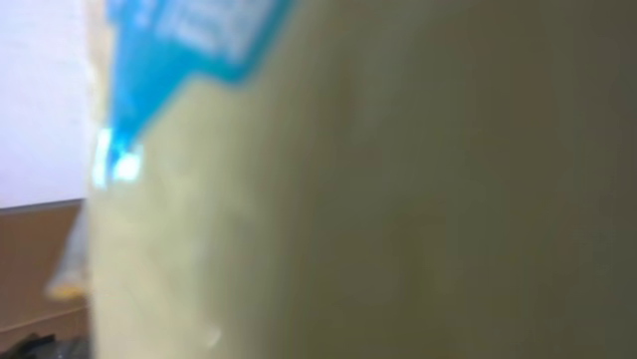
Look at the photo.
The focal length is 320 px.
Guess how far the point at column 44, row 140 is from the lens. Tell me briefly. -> Around 49.5 centimeters.
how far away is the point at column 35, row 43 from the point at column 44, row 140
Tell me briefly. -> They're about 14.3 centimeters apart.
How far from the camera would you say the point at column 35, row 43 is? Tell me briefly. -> 43.7 centimeters, roughly.
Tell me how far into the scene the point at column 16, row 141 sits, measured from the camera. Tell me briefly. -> Maybe 48.8 centimeters.
